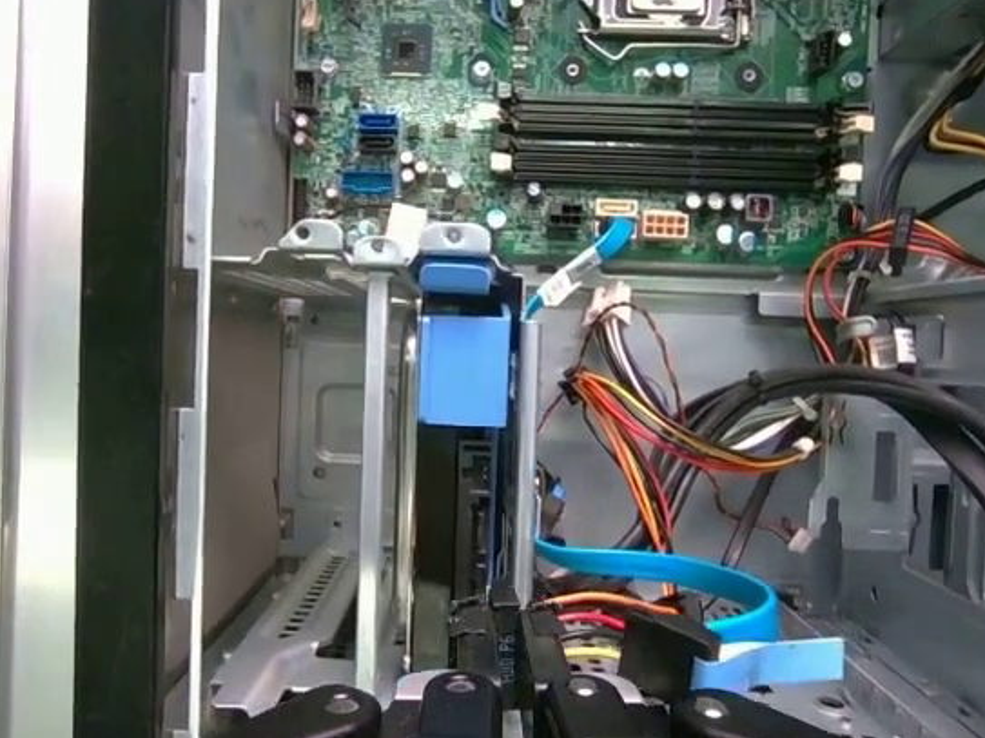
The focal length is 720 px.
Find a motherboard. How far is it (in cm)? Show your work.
Position in the image: (541, 80)
Edge pixels: (296, 94), (866, 94)
Size in the image = 866 − 296 = 570 px
Physical size ≈ 24.5 cm
Depth = focal length × physical size / size in the image = 720 × 24.5 / 570 = 30.9 cm
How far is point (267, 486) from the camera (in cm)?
30.7
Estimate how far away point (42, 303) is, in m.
0.342
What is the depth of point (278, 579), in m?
0.296
